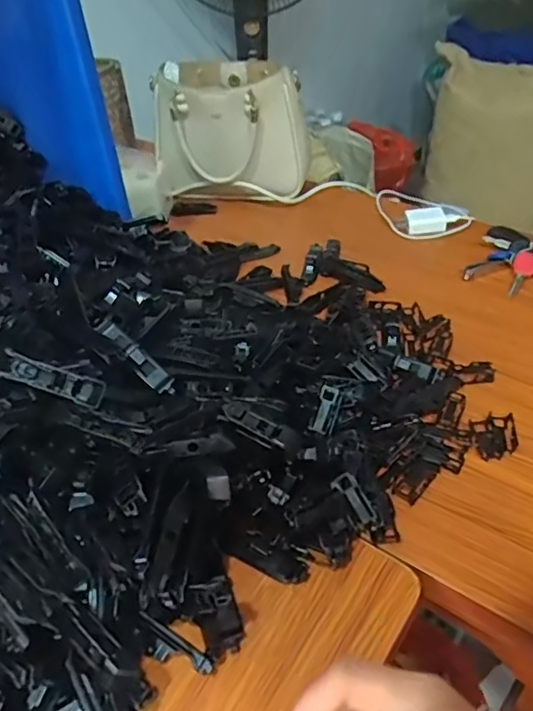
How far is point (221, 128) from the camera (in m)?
0.77
